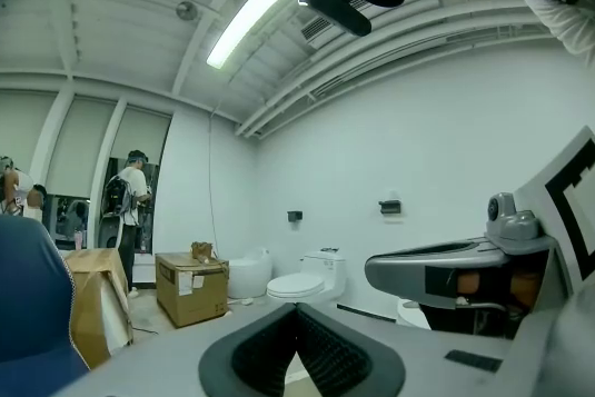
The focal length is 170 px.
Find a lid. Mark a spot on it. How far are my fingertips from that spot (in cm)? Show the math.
Where the fingertips would meet: at (306, 298), depth ~ 11.0 cm
Lid: at (297, 285), depth ~ 125.3 cm
Forward = object depth - fingertip depth = 125.3 - 11.0 = 114.3 cm
Right of the fingertips ~ 1.3 cm
Down from the fingertips ~ 44.0 cm
Straight-line distance = sqrt(forward**2 + right**2 + down**2) = sqrt(114.3**2 + 1.3**2 + 44.0**2) = 122.5 cm
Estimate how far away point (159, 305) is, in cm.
142.5
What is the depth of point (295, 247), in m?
2.244
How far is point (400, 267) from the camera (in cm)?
10.3
